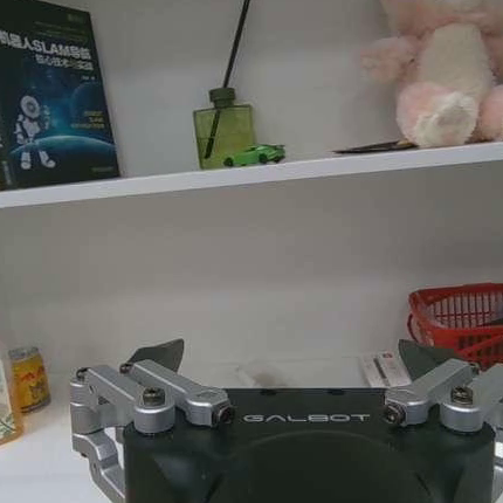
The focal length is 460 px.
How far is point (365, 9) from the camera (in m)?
0.670
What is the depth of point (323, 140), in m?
0.714
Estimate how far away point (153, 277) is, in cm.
78.2
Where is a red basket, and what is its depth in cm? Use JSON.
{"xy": [479, 307], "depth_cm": 73.3}
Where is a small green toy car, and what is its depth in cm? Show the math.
Position in the image: (262, 153)
Opposite edges: (225, 158), (285, 152)
Span in the image = sqrt((285 - 225)^2 + (158 - 152)^2) = 60 px
True span: about 7.5 cm
Depth = focal length * true span / span in the image = 460 * 7.5 / 60 = 57.5 cm
